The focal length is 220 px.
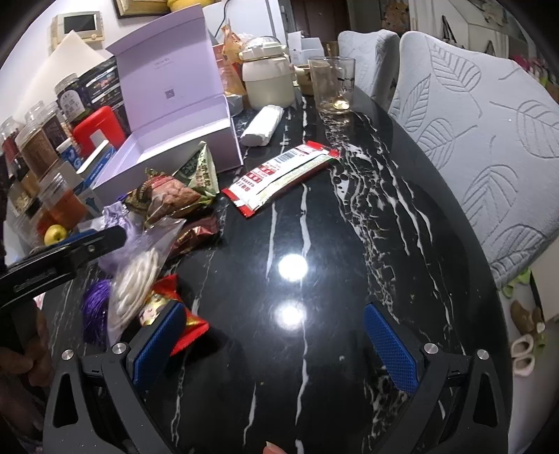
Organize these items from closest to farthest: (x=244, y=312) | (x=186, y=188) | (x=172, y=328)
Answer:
(x=172, y=328)
(x=244, y=312)
(x=186, y=188)

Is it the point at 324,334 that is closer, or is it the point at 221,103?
the point at 324,334

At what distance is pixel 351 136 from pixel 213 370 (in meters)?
0.327

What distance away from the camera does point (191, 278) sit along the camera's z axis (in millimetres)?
175

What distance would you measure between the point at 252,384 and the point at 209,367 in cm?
3.3

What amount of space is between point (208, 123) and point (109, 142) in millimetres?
213

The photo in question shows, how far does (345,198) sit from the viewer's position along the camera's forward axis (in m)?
0.203

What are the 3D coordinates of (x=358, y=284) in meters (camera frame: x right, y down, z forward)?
(0.062, 0.034, 0.149)

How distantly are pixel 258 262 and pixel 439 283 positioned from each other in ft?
0.500

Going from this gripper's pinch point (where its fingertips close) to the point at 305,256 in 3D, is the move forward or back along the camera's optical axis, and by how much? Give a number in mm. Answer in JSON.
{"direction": "forward", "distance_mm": 42}

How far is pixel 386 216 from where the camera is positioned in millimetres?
182

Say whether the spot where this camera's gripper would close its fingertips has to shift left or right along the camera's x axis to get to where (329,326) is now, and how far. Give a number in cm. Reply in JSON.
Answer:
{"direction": "right", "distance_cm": 3.6}

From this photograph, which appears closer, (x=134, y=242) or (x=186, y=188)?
(x=134, y=242)

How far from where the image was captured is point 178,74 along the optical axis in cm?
31.8

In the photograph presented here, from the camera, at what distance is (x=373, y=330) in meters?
0.096

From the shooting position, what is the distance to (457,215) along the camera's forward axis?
0.168 meters

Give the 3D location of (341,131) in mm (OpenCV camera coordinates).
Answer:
(104, -167, 295)

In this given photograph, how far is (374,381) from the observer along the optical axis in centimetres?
10.5

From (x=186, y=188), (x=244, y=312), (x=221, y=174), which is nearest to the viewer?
(x=244, y=312)

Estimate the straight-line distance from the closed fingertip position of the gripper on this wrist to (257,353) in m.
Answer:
0.043

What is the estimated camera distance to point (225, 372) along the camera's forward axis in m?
0.124

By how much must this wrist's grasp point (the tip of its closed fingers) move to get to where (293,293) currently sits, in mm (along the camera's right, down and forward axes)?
(13, 4, 24)

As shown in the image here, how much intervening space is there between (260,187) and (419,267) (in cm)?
17.1

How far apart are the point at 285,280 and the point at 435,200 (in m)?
0.184

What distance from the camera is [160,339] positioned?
77 mm

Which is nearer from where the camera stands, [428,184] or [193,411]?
[193,411]

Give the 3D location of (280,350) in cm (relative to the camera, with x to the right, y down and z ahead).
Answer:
(0.3, 7.4, 13.0)
